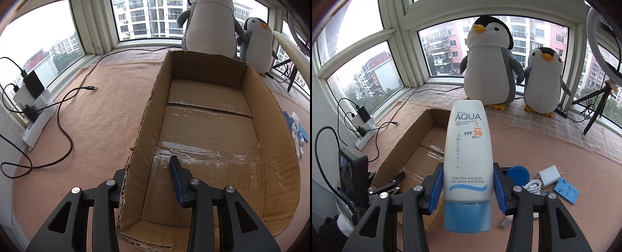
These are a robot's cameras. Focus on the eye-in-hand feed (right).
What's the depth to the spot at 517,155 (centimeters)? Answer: About 26.0 centimeters from the camera.
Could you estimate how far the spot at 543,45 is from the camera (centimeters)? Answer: The camera is 25.6 centimeters from the spot at 543,45.
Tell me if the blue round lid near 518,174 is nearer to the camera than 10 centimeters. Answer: no
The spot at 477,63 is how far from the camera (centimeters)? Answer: Approximately 30.5 centimeters.
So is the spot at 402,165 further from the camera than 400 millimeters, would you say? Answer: no
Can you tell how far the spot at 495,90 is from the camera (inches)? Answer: 13.4 inches or so.
